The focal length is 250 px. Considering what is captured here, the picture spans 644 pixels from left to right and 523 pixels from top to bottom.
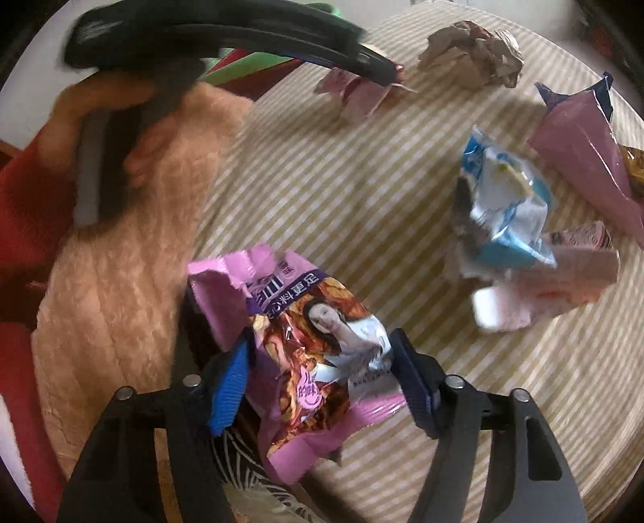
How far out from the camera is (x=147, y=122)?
0.084m

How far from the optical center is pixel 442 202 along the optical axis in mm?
128

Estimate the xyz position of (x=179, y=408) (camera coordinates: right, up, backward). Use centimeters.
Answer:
(-4.6, -4.4, -6.0)

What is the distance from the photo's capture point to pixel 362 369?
0.328ft

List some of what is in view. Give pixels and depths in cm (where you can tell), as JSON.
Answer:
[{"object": "fuzzy orange sleeve", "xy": [121, 282], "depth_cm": 13.8}, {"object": "printed portrait", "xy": [314, 338], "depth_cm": 10.4}, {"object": "pale pink carton", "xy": [564, 282]}, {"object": "small pink wrapper", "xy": [354, 93]}]

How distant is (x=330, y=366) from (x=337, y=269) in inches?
2.35

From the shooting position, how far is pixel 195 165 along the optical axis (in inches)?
6.60

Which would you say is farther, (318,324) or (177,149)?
(177,149)

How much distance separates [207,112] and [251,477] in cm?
30.8

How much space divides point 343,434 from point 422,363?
0.048m

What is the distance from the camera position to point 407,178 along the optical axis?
0.139 meters

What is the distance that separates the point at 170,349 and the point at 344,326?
0.148 metres

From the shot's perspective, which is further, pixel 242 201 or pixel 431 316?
pixel 242 201

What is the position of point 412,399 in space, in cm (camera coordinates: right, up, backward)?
(3.4, -4.8, -8.0)

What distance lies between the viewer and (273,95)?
0.205m

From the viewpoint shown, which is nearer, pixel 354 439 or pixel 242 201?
pixel 354 439

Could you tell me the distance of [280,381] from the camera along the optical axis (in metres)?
0.097

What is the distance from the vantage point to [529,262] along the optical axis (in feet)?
0.250
